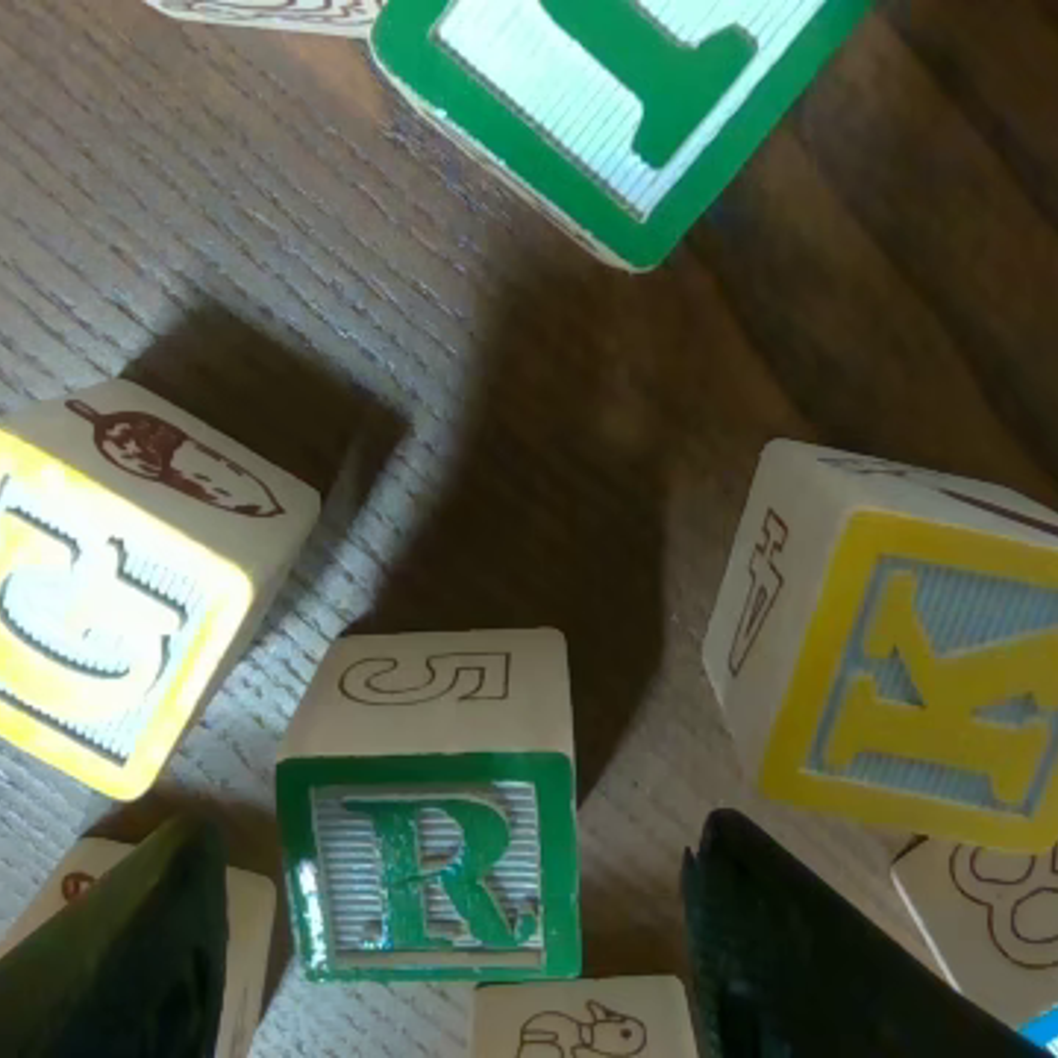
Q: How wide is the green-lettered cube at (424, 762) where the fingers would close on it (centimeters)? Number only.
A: 2.9
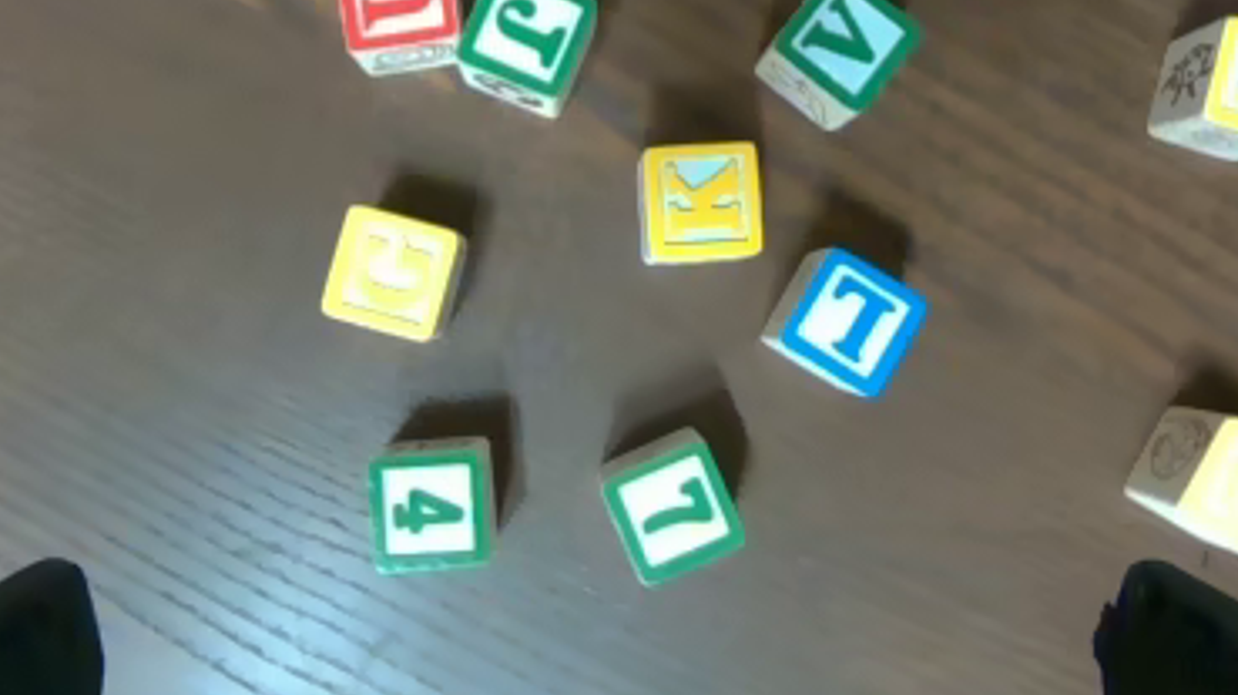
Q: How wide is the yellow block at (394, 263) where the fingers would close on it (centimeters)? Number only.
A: 3.1
